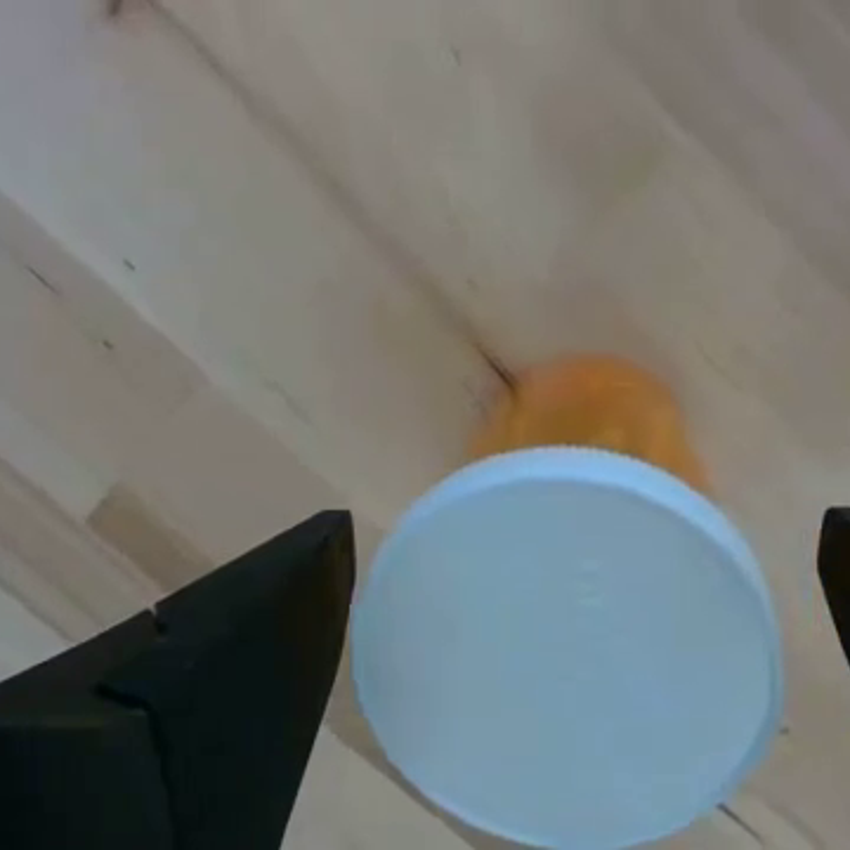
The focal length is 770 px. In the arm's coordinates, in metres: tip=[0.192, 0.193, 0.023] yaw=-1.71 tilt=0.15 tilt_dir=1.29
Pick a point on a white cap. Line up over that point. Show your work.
White cap: at (567, 636)
Going straight down, the gripper lands at: (607, 549)
Error right in the image ≈ -0.004 m
Error up in the image ≈ 0.004 m
Image right, in the arm's axes = (cos(yaw), sin(yaw)) = (cos(-1.71), sin(-1.71)) = (-0.139, -0.990)
Image up, in the arm's axes = (-sin(yaw), cos(yaw)) = (0.990, -0.139)
Move = error right × image right + error up × image up = -0.004 × (-0.139, -0.990) + 0.004 × (0.990, -0.139) = (0.005, 0.003) m
Target = tip + move = (0.192, 0.193) + (0.005, 0.003) = (0.197, 0.196) m
Distance to move = √(0.005² + 0.003²) = 0.006 m
Lined up to begin with (within 0.02 m)? 0.006 < 0.02, so yes
